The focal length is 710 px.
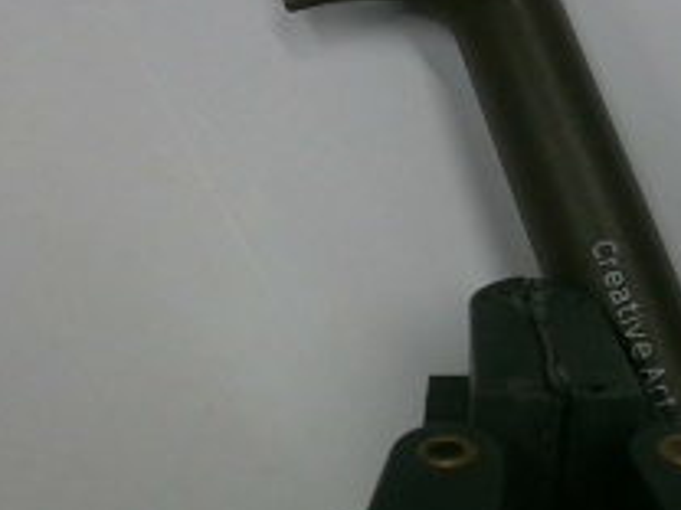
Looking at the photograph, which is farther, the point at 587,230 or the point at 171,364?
the point at 171,364

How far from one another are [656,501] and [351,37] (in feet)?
0.33

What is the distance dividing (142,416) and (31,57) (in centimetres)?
7.1

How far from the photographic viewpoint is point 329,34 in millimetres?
135

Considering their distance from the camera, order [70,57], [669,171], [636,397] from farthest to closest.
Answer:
[70,57]
[669,171]
[636,397]

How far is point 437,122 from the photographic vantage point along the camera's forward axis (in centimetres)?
12.7

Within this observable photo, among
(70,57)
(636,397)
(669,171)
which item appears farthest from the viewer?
(70,57)

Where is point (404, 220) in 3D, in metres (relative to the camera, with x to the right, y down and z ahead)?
(0.011, -0.006, 0.123)

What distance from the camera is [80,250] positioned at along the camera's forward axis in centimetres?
13.2

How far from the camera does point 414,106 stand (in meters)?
0.13

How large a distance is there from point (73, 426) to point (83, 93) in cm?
6.0

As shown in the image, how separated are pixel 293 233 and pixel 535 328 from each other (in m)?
0.05

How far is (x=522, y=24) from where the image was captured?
0.11 metres

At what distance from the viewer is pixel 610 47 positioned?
0.408ft

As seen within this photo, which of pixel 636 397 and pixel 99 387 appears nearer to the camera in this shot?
pixel 636 397

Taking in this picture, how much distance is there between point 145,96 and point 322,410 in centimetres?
6.6

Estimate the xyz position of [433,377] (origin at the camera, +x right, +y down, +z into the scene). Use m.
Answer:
(0.012, 0.015, 0.087)

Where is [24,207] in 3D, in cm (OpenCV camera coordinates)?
(-5.4, -0.8, 13.6)

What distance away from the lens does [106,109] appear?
139mm

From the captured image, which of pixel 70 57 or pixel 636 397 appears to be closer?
pixel 636 397

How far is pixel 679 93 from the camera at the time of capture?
0.392 feet

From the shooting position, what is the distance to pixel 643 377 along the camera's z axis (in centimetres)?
8.1

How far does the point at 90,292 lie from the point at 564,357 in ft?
0.28
